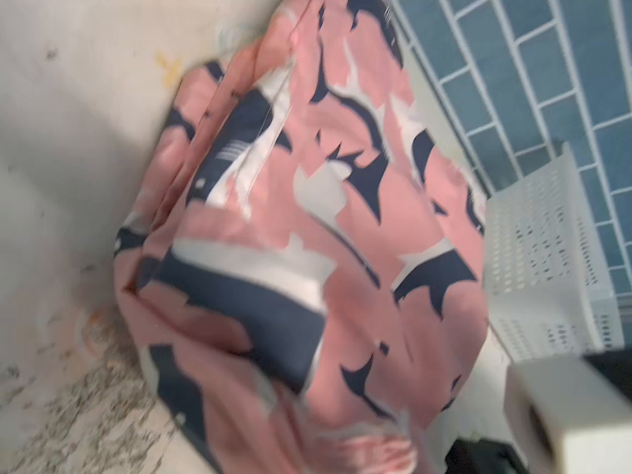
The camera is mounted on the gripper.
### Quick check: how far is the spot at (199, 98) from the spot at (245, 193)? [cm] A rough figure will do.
8

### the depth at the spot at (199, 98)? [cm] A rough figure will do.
20

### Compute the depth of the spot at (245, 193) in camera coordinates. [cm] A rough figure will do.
16

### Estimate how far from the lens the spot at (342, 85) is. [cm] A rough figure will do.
31

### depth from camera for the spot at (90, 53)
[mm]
160

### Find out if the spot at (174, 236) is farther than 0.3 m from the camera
no

